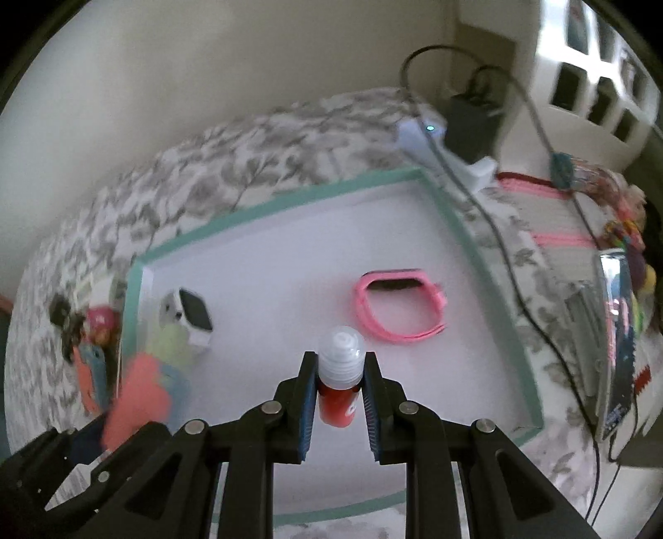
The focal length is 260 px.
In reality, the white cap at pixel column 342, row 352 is 0.7 in wide.
